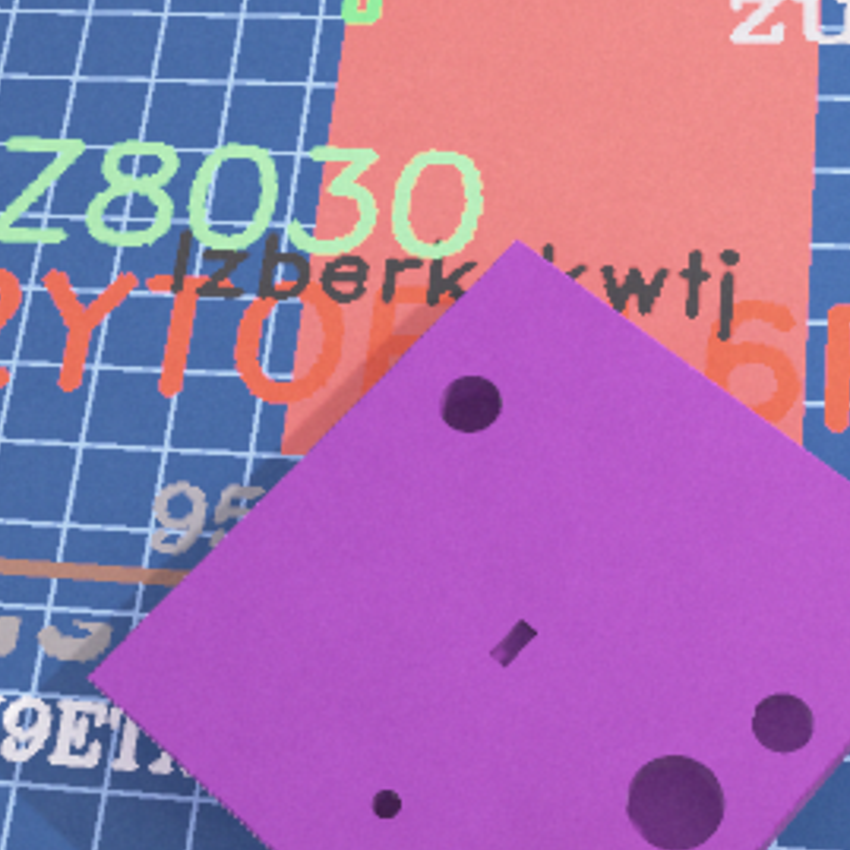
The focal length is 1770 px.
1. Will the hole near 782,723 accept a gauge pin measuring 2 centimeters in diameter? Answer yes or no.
no
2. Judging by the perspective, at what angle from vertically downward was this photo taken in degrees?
26
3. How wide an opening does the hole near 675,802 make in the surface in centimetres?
2
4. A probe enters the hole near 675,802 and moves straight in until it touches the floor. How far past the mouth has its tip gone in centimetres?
1
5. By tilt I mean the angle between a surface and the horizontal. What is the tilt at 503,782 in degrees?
0
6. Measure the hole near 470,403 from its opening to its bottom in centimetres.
1
